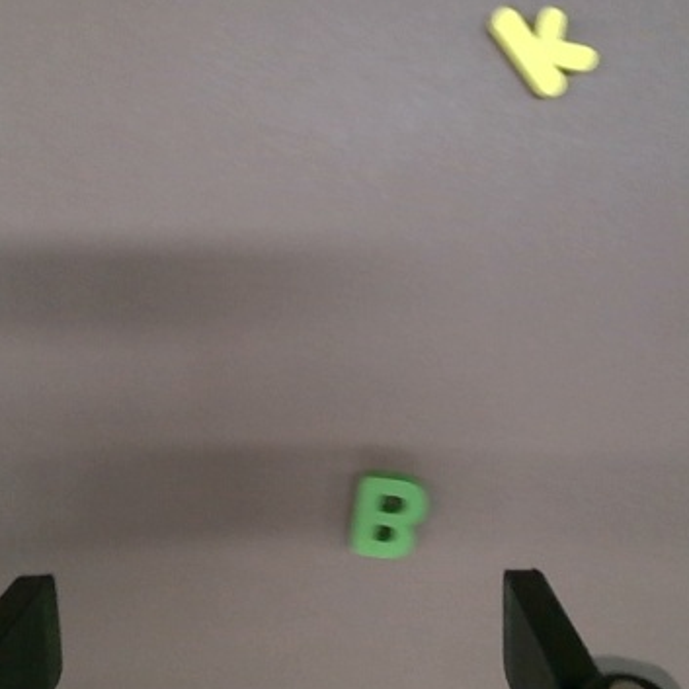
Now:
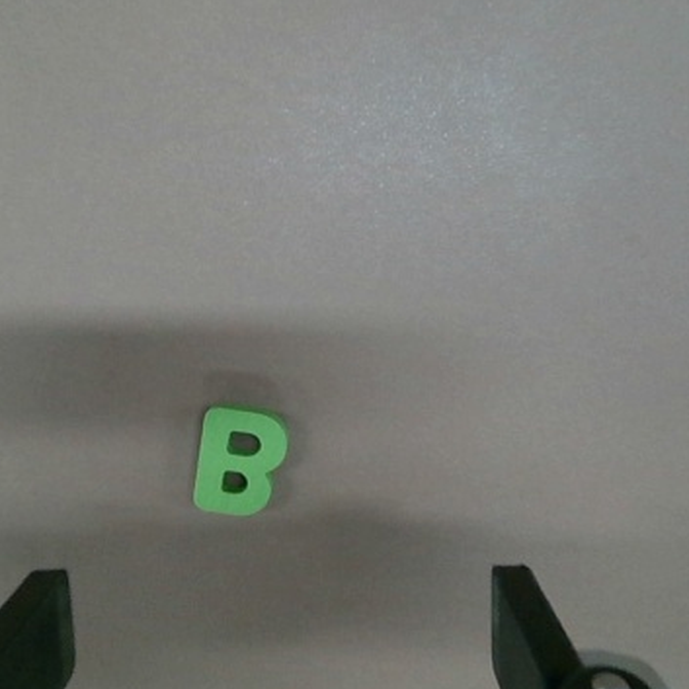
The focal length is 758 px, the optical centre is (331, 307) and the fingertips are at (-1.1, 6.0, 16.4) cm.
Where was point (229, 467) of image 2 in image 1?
[378, 521]
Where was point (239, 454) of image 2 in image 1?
[387, 512]
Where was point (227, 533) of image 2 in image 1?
[375, 572]
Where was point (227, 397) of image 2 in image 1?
[375, 466]
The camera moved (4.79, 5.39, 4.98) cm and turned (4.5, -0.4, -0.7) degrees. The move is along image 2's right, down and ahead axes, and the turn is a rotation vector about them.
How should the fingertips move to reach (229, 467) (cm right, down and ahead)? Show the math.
Match in image 1: (378, 521)
Lens distortion: small
With the camera's turn undone = (378, 521) rotated by (-4.5, 0.4, 0.7) degrees = (382, 588)
Shift in x = 382 - 229 = 153 px
Pixels from centre = 382 - 331 = 51 px
Depth = (focal length * move right - pixels from centre * move ahead) / shift = (758 * 4.79 - 51 * 4.98) / 153 = (3630.82 - 253.98) / 153 = 3376.84 / 153 = 22.1 cm
Right of the camera = (x - centre x) * depth / focal length = (229 - 331) * 22.1 / 758 = -3.0 cm
Down from the camera = (y - centre y) * depth / focal length = (467 - 307) * 22.1 / 758 = 4.7 cm
From the fingertips = (right, down, depth) - fingertips = (-3.0, 4.7, 22.1) - (-1.1, 6.0, 16.4) = (-1.9, -1.3, 5.7) cm
Between the fingers? no
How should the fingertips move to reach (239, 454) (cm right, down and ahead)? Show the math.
Match in image 1: (387, 512)
Lens distortion: small
With the camera's turn undone = (387, 512) rotated by (-4.5, 0.4, 0.7) degrees = (391, 578)
Shift in x = 391 - 239 = 152 px
Pixels from centre = 391 - 331 = 60 px
Depth = (focal length * move right - pixels from centre * move ahead) / shift = (758 * 4.79 - 60 * 4.98) / 152 = (3630.82 - 298.8) / 152 = 3332.02 / 152 = 21.9 cm
Right of the camera = (x - centre x) * depth / focal length = (239 - 331) * 21.9 / 758 = -2.7 cm
Down from the camera = (y - centre y) * depth / focal length = (454 - 307) * 21.9 / 758 = 4.2 cm
From the fingertips = (right, down, depth) - fingertips = (-2.7, 4.2, 21.9) - (-1.1, 6.0, 16.4) = (-1.6, -1.8, 5.5) cm
Between the fingers? no
